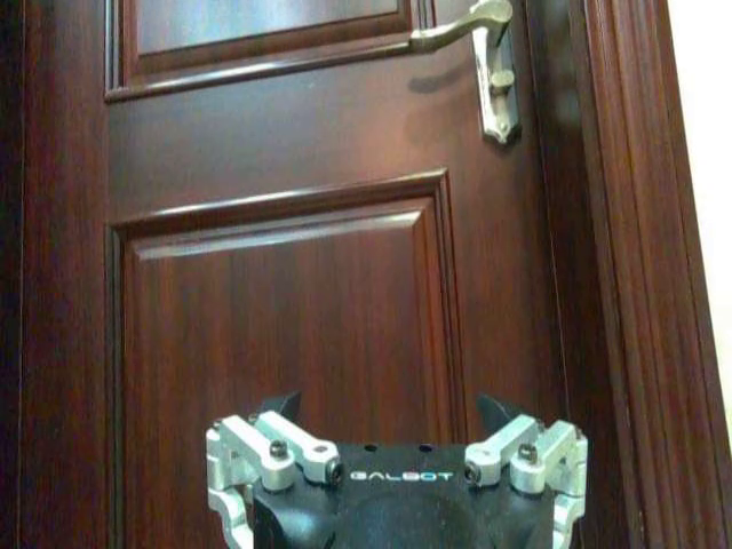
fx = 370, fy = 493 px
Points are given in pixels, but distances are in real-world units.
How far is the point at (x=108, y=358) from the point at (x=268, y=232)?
It's about 24 cm.

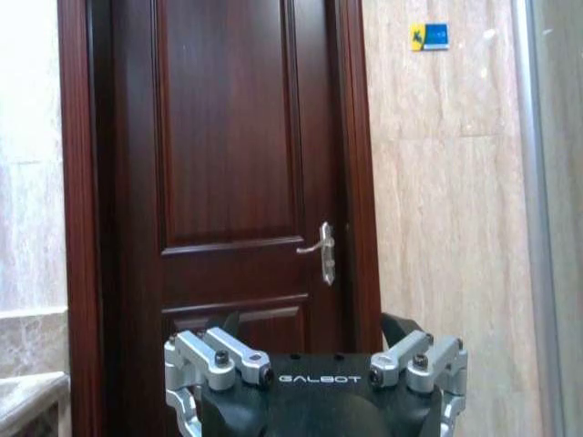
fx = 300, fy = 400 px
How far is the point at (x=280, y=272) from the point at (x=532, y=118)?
It's about 85 cm.

